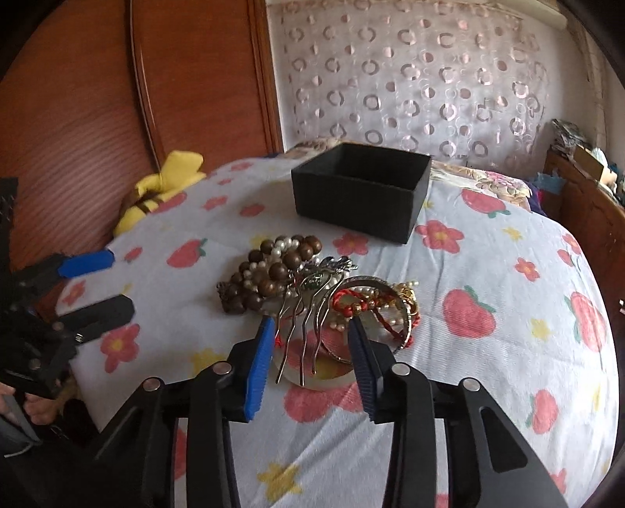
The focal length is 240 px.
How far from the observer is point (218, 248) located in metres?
0.242

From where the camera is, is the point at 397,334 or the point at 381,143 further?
the point at 381,143

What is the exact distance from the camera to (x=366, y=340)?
0.314 feet

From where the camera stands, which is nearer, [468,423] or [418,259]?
[468,423]

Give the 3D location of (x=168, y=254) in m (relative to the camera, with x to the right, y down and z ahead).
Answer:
(-0.164, -0.010, 0.244)

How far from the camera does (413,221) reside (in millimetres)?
219

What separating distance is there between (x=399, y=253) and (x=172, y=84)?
39.06 inches

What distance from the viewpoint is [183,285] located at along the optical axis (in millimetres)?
204

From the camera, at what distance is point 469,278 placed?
0.178m

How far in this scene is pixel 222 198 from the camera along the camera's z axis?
0.337m

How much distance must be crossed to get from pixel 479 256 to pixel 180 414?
25.7cm

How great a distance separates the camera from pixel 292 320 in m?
0.159

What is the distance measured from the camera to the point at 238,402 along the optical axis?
2.52 inches

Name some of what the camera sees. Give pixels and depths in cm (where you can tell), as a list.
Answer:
- open black box [359, 195]: 20.9 cm
- silver hair comb [303, 336]: 15.6 cm
- red cord bracelet [354, 303]
- gold bangle [392, 290]
- flowered bedspread [488, 371]: 11.6 cm

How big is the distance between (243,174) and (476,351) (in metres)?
0.424

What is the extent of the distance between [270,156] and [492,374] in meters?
1.350

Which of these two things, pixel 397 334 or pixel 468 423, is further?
pixel 397 334

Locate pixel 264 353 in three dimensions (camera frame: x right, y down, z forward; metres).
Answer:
(-0.019, 0.037, 0.093)
